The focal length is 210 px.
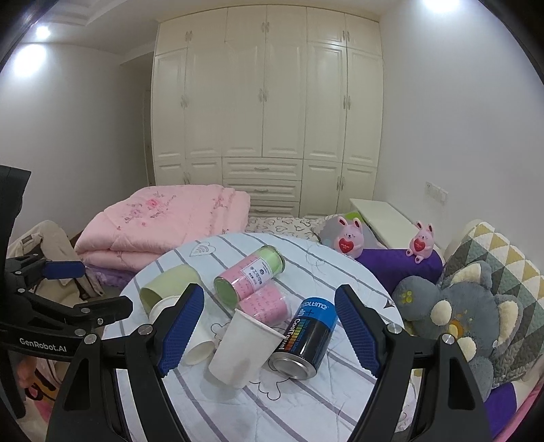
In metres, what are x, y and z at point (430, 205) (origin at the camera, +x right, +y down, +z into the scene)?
(1.092, -0.191, 1.101)

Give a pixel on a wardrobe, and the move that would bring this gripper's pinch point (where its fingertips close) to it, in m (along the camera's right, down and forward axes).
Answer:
[265, 102], offset (-0.030, -1.277, 1.576)

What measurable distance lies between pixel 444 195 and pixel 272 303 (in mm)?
1304

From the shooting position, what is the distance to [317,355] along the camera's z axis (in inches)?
8.79

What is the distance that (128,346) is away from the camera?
0.06 meters

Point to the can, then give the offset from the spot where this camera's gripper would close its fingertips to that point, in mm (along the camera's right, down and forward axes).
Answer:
[306, 340], offset (45, 95, 102)

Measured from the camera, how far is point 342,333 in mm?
302

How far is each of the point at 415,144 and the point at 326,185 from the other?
102.6 cm

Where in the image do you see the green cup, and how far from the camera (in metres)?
[166,282], 0.305 metres

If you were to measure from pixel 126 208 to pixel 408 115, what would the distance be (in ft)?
7.11

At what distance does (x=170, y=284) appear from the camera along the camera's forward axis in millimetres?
306

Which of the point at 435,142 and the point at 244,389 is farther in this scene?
the point at 435,142

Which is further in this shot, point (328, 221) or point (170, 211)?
point (328, 221)

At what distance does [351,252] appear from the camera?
71.5cm

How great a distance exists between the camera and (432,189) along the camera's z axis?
1.07m

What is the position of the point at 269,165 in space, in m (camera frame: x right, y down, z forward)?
(0.007, -0.676, 2.000)

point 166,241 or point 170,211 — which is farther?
point 170,211

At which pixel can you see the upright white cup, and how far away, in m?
(244, 350), 0.214 m

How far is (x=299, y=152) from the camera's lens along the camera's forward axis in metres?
1.93

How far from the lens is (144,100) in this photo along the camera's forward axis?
8.951 ft

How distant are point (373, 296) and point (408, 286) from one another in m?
0.45

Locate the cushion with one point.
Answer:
(514, 300)
